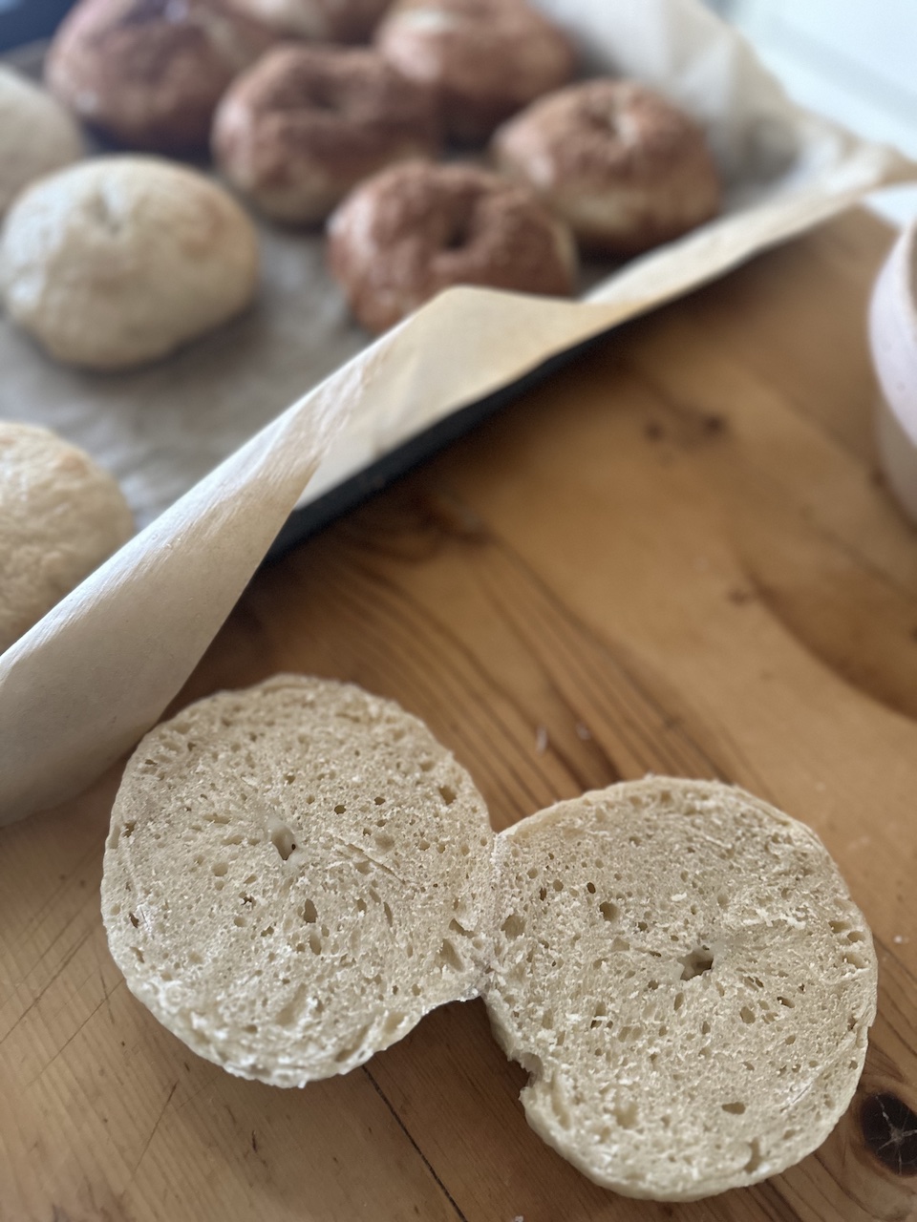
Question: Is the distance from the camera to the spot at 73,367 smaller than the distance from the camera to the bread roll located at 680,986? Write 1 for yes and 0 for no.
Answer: 0

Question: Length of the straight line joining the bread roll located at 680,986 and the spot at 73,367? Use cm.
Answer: 26.9 cm

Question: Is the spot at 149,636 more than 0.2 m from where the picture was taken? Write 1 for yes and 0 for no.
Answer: 1

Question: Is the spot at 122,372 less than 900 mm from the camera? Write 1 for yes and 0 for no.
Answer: 1

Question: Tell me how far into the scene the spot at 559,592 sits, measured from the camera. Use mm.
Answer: 395 mm

